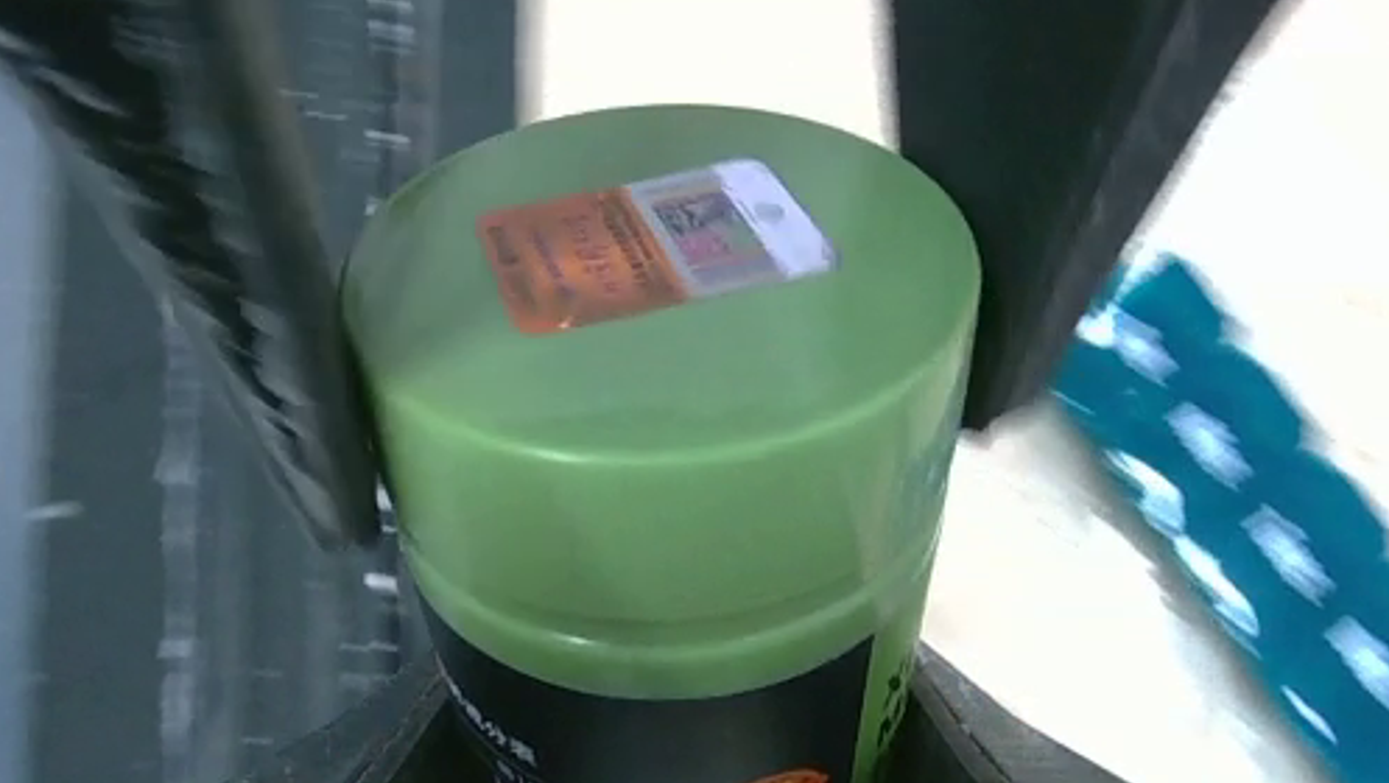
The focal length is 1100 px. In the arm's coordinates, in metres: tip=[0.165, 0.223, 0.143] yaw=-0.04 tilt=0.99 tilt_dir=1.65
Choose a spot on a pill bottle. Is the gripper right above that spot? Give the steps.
Pill bottle: at (677, 762)
Going straight down, the gripper lands at: (688, 655)
Error right in the image: about 0.009 m
Error up in the image: about -0.009 m
Image right, in the arm's axes = (cos(yaw), sin(yaw)) = (cos(-0.04), sin(-0.04)) = (0.999, -0.040)
Image up, in the arm's axes = (-sin(yaw), cos(yaw)) = (0.040, 0.999)
Move = error right * image right + error up * image up = 0.009 * (0.999, -0.040) + (-0.009) * (0.040, 0.999) = (0.009, -0.009) m
New position = tip + move = (0.165, 0.223) + (0.009, -0.009) = (0.174, 0.214) m
Distance to move = sqrt(0.009^2 + (-0.009)^2) = 0.013 m
Lined up (within 0.02 m)? 0.013 < 0.02, so yes
